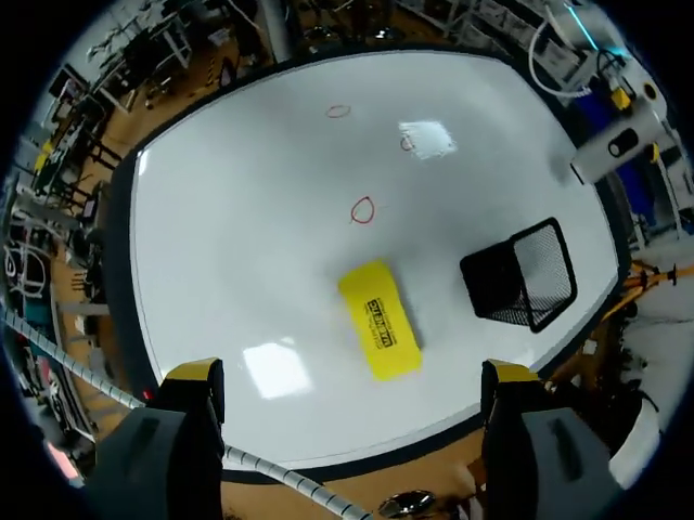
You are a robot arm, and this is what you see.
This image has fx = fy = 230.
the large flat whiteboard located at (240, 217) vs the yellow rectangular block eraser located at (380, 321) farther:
large flat whiteboard
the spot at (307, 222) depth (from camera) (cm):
24.2
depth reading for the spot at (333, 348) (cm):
22.4
